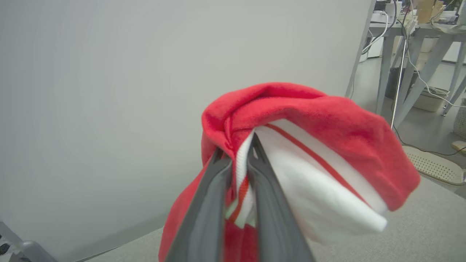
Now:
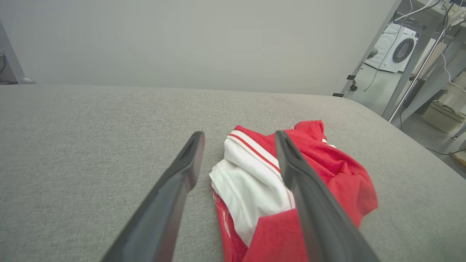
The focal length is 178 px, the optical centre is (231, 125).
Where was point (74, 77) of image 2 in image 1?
[77, 216]
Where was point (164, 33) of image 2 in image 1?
[162, 152]
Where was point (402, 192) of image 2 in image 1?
out of view
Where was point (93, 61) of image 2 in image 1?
[94, 197]
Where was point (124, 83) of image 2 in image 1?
[130, 206]
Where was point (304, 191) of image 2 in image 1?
on the gripper
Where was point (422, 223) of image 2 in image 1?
out of view
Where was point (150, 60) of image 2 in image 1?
[153, 178]
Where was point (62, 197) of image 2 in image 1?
out of view
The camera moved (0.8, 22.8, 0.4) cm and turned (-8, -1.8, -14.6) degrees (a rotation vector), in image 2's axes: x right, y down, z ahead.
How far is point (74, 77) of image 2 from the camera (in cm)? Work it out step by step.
Same point in image 1: (77, 216)
Lens distortion: too large to triangulate
Depth ≈ 54.1 cm
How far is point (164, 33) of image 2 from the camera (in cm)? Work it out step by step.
Same point in image 1: (162, 152)
Lens distortion: small
With the camera's turn undone = (162, 152) rotated by (8, 1.8, 14.6) degrees = (167, 110)
Shift in y = 110 - 33 = 77 px
Pixels from centre = 110 - 125 = -15 px
Depth = (focal length × move down - pixels from centre × move ahead) / shift = (178 × 22.8 - (-15) × 0.4) / 77 = (4058.4 - (-6)) / 77 = 4064.4 / 77 = 52.8 cm
